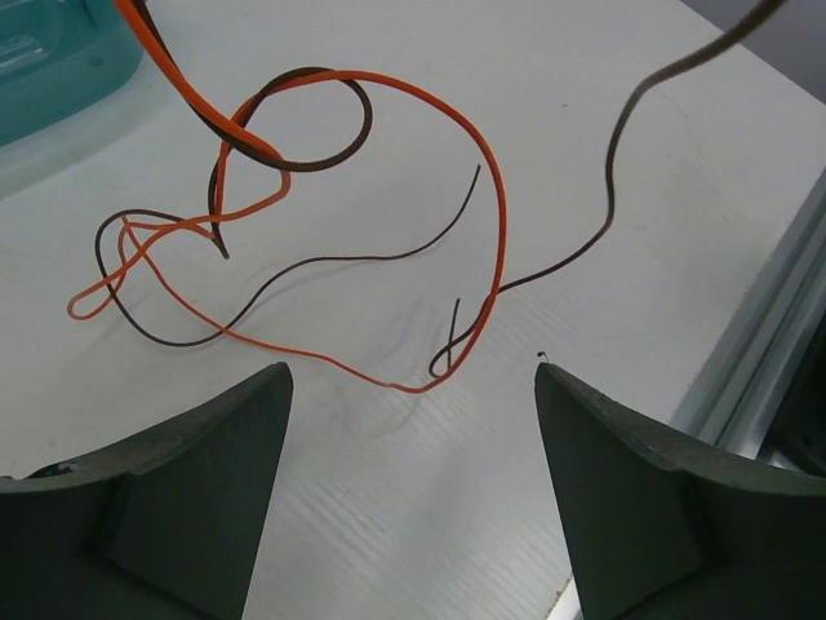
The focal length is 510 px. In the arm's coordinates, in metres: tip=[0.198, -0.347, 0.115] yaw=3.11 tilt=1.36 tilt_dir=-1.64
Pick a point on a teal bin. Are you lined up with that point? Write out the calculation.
Teal bin: at (70, 52)
Going straight down, the gripper lands at: (373, 452)
Offset right in the image: about -0.149 m
Offset up in the image: about 0.155 m
Image right, in the arm's axes = (cos(yaw), sin(yaw)) = (cos(3.11), sin(3.11)) = (-1.000, 0.032)
Image up, in the arm's axes = (-sin(yaw), cos(yaw)) = (-0.032, -1.000)
Move = offset right * image right + offset up * image up = -0.149 * (-1.000, 0.032) + 0.155 * (-0.032, -1.000) = (0.144, -0.160) m
Goal = tip + move = (0.198, -0.347) + (0.144, -0.160) = (0.342, -0.507) m
Length of the move = sqrt(0.144^2 + (-0.160)^2) = 0.215 m
Lined up (within 0.02 m)? 0.215 >= 0.02, so no
